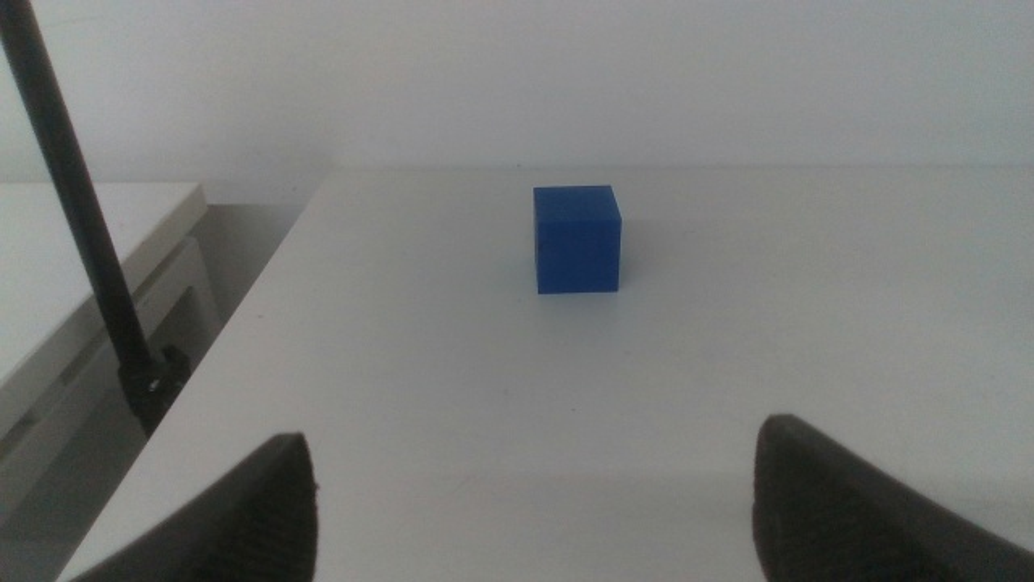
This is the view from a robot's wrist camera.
<question>Grasp planning: width of the blue cube at (577,238)?
[a] 5.0 cm
[b] 2.6 cm</question>
<answer>a</answer>
